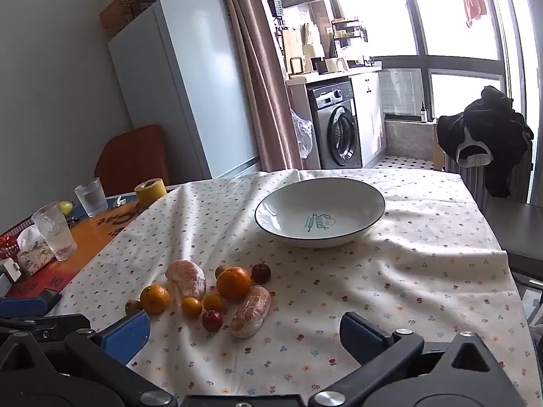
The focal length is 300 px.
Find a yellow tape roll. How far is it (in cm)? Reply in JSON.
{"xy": [150, 190], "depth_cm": 72.9}
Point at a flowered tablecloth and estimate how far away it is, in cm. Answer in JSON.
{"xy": [394, 298], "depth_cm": 30.1}
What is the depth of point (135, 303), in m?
0.371
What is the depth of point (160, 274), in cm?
45.8
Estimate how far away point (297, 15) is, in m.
2.157
